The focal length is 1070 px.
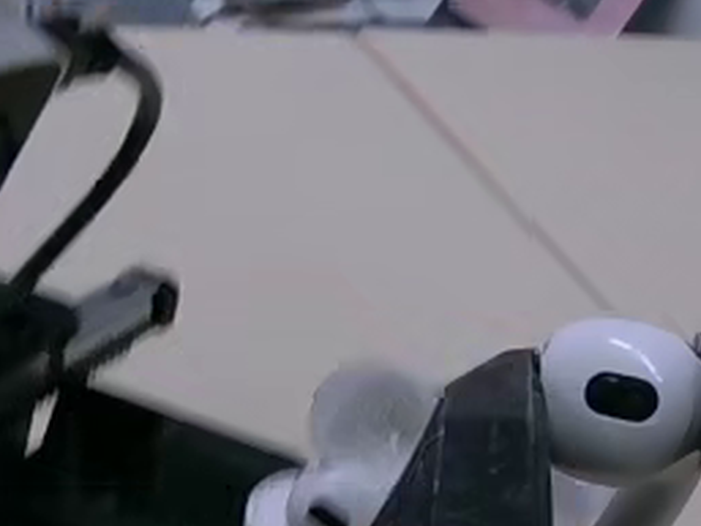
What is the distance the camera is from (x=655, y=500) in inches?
4.17

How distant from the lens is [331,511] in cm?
14.8

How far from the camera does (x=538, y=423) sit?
0.267 feet

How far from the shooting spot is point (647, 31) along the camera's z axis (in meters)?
0.992

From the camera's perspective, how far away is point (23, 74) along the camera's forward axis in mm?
173

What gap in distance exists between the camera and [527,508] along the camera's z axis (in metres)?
0.071

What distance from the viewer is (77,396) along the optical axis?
0.652 feet

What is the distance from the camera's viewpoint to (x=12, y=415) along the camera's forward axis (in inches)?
7.22
